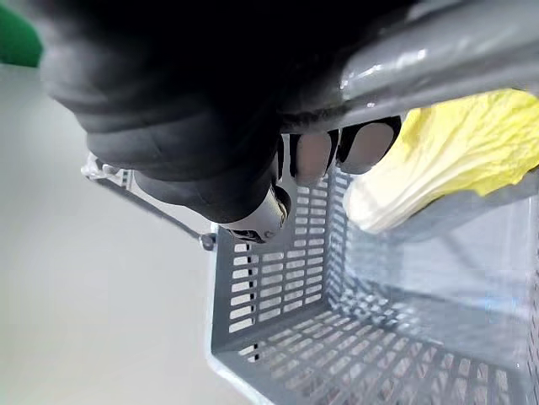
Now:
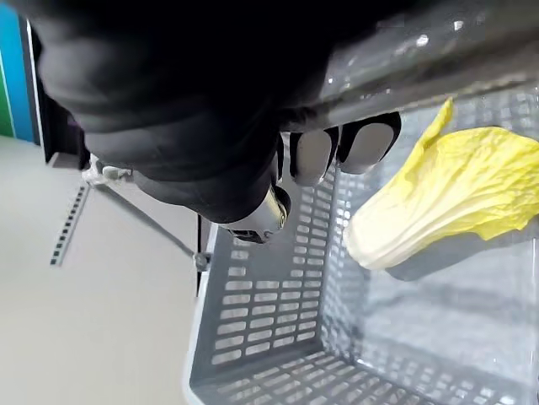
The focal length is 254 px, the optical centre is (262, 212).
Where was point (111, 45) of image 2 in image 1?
on the gripper
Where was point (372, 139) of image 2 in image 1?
on the gripper
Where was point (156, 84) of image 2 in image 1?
on the gripper
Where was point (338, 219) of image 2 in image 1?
hidden
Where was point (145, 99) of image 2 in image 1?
on the gripper
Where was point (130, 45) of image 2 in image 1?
on the gripper
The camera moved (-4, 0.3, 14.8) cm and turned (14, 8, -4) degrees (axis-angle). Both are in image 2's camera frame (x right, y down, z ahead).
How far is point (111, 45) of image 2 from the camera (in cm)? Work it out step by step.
In image 1: it moves with the camera, so can't triangulate
Depth by eye ~ 4.1 cm
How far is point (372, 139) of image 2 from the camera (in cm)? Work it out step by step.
In image 1: it moves with the camera, so can't triangulate
Depth by eye ~ 9.2 cm
